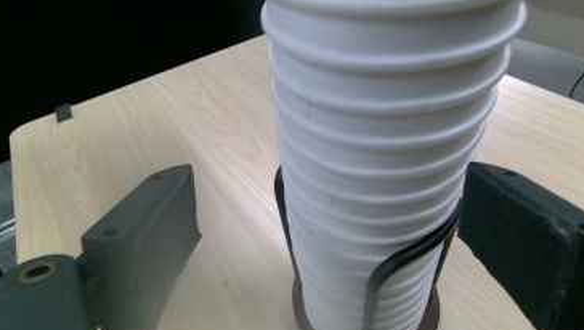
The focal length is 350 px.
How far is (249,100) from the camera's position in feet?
1.616

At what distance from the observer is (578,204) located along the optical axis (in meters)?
0.306

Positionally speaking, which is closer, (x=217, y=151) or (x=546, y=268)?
(x=546, y=268)

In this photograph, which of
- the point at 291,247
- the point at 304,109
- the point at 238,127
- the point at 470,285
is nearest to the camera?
the point at 304,109

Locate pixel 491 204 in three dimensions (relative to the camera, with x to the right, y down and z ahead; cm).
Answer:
(4.8, 1.0, 8.3)

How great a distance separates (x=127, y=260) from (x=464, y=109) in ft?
0.342

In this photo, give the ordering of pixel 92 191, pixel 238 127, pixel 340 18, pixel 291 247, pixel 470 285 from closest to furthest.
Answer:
pixel 340 18 < pixel 291 247 < pixel 470 285 < pixel 92 191 < pixel 238 127

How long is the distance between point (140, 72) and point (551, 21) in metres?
1.560

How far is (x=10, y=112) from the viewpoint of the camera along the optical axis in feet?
3.968

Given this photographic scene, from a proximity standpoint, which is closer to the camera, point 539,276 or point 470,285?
point 539,276

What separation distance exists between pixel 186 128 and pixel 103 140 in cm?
11.4

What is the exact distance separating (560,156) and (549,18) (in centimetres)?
131.7

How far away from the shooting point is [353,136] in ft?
0.383

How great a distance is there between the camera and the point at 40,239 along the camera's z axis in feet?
1.148

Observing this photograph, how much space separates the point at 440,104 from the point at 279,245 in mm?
230

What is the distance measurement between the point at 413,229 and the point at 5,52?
54.28 inches

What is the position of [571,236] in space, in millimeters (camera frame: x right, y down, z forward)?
(52, 13, 63)

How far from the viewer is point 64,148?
46.3cm

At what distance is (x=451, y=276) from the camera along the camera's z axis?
0.897ft

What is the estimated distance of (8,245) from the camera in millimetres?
1126

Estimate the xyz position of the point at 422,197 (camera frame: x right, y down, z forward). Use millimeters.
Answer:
(50, 13, 134)

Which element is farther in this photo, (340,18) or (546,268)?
(340,18)

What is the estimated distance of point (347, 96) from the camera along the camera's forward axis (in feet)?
0.355
